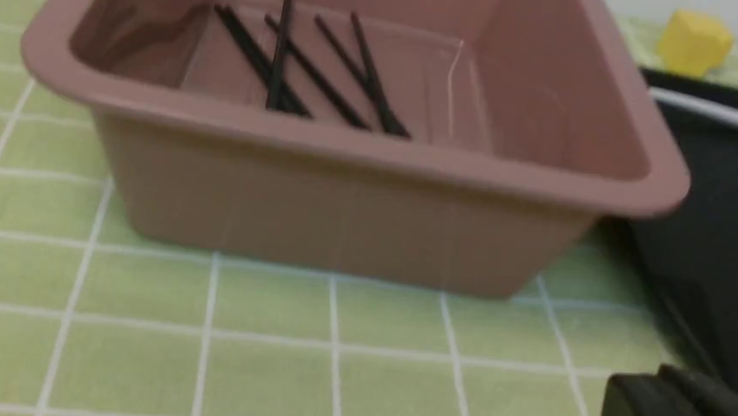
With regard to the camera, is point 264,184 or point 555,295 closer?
point 264,184

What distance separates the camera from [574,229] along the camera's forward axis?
0.927 feet

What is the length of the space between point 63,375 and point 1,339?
0.026 metres

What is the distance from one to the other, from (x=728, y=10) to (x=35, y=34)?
58.8cm

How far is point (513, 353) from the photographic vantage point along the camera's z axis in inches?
12.35

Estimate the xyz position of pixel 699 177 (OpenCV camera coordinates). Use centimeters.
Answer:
(19.0, -1.7, 45.4)

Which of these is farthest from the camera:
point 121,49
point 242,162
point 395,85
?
point 395,85

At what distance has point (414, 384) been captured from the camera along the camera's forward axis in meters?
0.289

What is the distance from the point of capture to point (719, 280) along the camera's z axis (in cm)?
38.3

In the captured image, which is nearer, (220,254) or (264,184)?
(264,184)

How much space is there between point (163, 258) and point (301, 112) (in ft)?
0.435

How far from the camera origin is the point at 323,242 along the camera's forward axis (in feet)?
0.985

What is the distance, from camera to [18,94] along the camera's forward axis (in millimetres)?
369

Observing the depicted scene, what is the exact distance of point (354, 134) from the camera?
9.67 inches

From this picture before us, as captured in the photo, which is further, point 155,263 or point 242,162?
point 155,263

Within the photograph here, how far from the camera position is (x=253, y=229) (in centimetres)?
29.7

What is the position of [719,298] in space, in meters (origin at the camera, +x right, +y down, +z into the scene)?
(0.166, 0.043, 0.371)

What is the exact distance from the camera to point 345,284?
32.0cm

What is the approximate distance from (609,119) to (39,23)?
0.217 metres

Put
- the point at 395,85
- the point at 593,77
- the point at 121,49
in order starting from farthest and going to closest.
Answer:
the point at 395,85 → the point at 593,77 → the point at 121,49

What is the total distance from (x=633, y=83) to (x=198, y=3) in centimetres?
24.3

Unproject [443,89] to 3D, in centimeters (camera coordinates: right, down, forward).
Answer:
(4.5, -7.1, 47.1)

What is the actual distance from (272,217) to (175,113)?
69 millimetres
